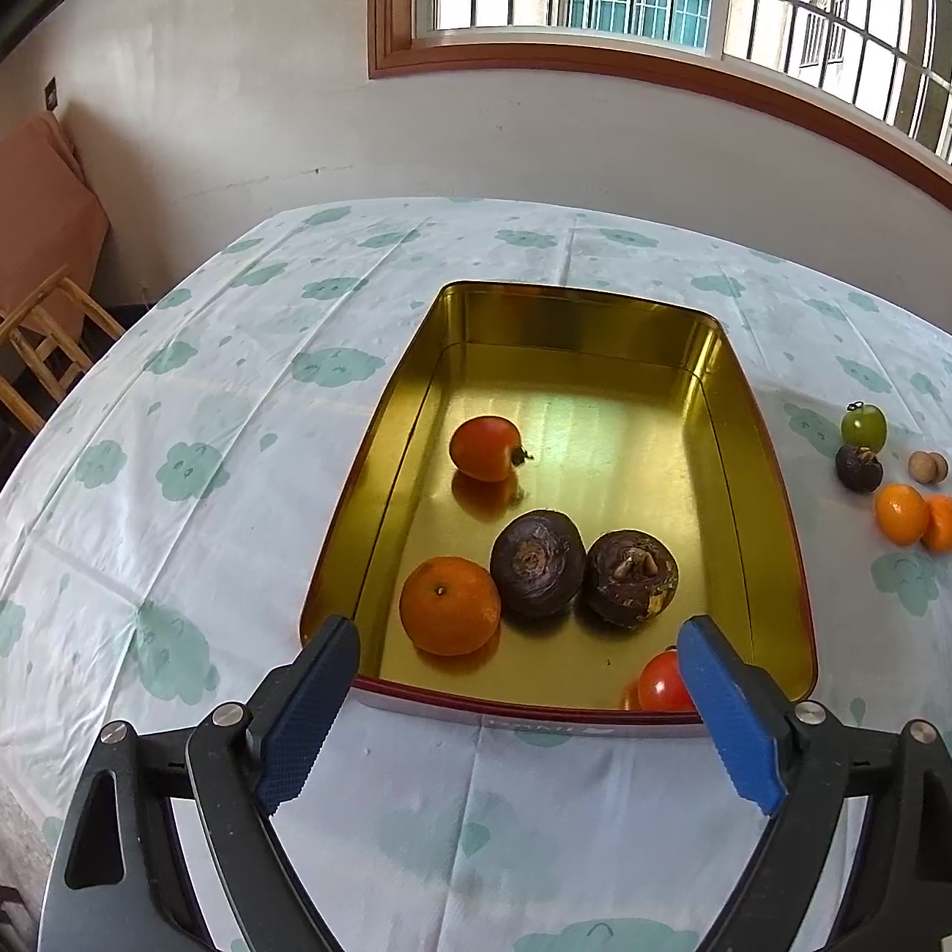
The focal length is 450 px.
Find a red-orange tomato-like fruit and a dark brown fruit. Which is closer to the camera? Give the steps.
Red-orange tomato-like fruit: pixel (486, 451), depth ≈ 20.2 cm
Dark brown fruit: pixel (633, 573), depth ≈ 16.6 cm
Compare the depths: 16.6 < 20.2
Closer: dark brown fruit
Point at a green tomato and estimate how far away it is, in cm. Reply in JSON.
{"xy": [865, 428], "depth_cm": 23.2}
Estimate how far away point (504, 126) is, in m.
0.724
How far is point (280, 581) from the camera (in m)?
0.182
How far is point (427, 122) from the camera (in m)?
0.739
